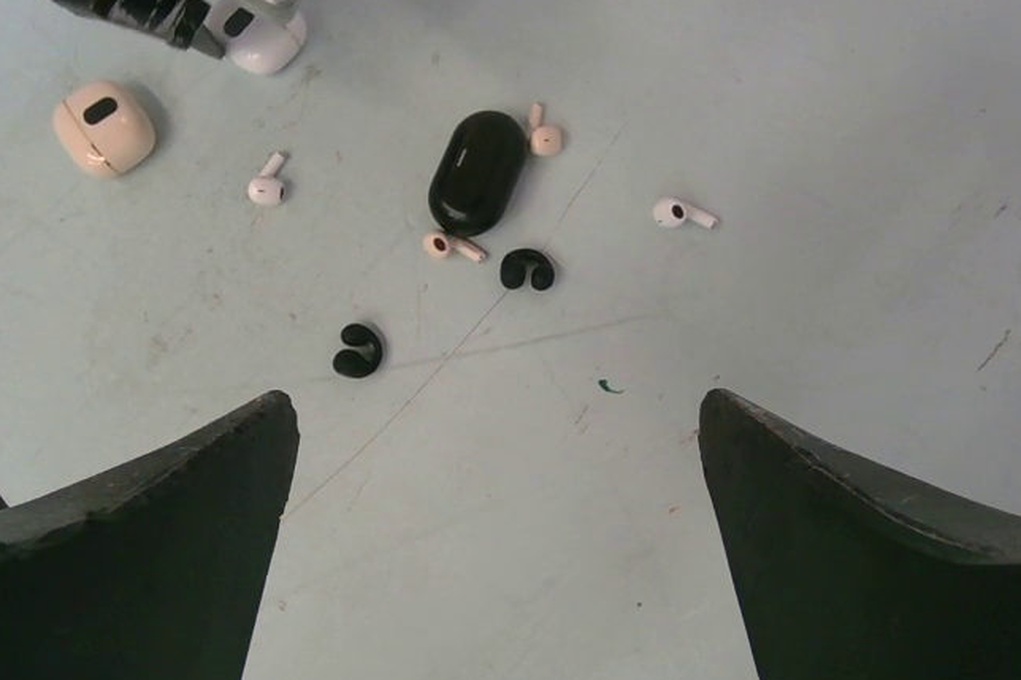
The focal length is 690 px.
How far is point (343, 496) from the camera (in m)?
0.325
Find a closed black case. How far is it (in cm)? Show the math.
Position in the image: (477, 171)
Edges: (451, 235), (504, 112)
Size in the image = √((504 - 451)² + (235 - 112)²) = 134 px
True size ≈ 6.7 cm
Distance from the camera = focal length · true size / size in the image = 690 · 6.7 / 134 = 34.5 cm
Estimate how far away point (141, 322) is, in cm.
35.5
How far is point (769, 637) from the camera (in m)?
0.111
